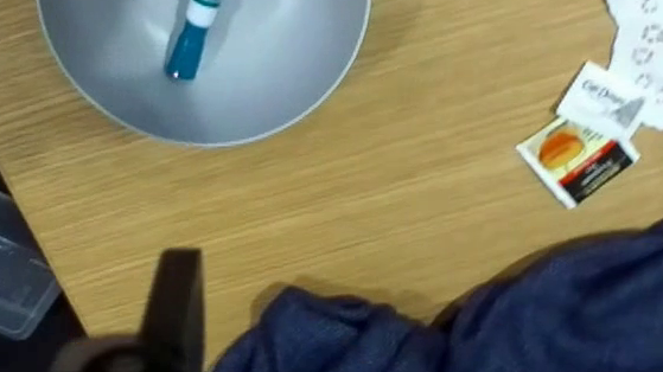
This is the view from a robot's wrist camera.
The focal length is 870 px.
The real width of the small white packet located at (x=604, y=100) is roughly 38 mm.
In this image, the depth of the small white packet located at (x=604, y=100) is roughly 558 mm.
